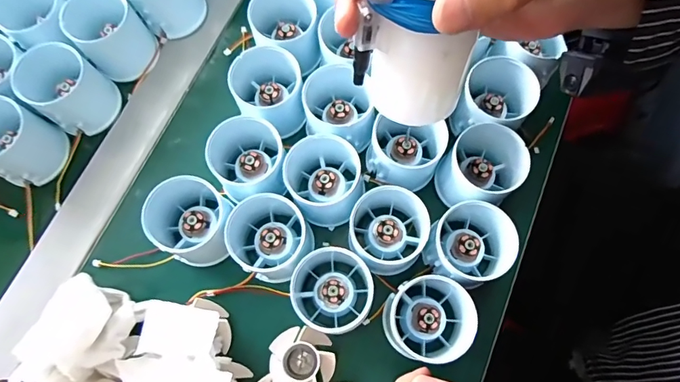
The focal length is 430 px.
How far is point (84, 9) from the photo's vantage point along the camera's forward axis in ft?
1.152

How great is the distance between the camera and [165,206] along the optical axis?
12.54 inches

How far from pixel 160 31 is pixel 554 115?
0.336m

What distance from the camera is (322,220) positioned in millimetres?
326

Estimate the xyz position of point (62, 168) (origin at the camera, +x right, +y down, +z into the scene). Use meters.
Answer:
(-0.222, -0.018, 0.352)

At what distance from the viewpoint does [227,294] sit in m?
0.316

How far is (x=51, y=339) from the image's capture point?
269 mm

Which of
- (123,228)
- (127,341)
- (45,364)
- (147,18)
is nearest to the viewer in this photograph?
(45,364)

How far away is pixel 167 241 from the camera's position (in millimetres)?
316

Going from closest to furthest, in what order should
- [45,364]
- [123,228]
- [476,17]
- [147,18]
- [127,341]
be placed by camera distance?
[476,17], [45,364], [127,341], [123,228], [147,18]

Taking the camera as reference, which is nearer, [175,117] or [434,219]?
[434,219]

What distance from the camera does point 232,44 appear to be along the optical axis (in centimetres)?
37.2

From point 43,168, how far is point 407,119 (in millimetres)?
285

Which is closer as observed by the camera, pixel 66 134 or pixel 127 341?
pixel 127 341

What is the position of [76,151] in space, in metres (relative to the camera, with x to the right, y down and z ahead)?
(-0.216, -0.032, 0.360)

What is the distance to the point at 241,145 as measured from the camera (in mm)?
337

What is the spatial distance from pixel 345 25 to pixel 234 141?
0.517 ft

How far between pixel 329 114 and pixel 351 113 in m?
0.017

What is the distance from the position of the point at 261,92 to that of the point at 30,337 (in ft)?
0.734

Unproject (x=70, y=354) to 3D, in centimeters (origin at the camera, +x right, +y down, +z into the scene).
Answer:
(-16.1, 9.8, 26.3)

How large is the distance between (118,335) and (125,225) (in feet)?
0.281

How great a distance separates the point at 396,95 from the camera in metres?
0.246

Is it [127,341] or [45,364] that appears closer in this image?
[45,364]
